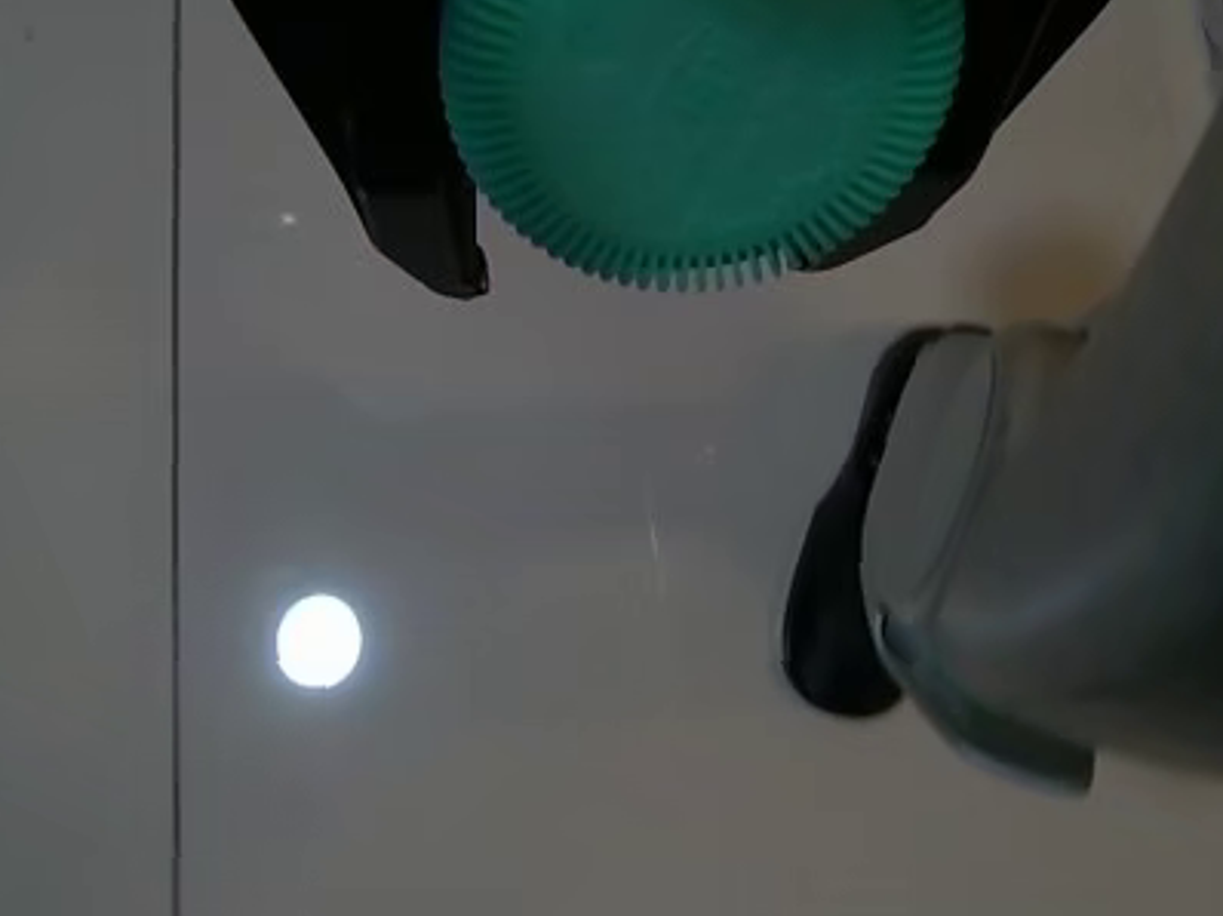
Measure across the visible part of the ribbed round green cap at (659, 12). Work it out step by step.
Real size ≈ 3.0 cm
Endpoints: (444, 12), (960, 12)
Size in pixels = 960 - 444 = 516 px
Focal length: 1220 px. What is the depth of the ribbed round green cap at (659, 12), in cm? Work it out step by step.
Distance = focal length * real size / size in pixels = 1220 * 3.0 / 516 = 7.1 cm
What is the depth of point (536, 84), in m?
0.071
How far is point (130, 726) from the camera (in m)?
0.569
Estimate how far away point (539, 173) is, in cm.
7.5
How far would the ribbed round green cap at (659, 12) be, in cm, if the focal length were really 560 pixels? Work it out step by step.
Distance = focal length * real size / size in pixels = 560 * 3.0 / 516 = 3.3 cm
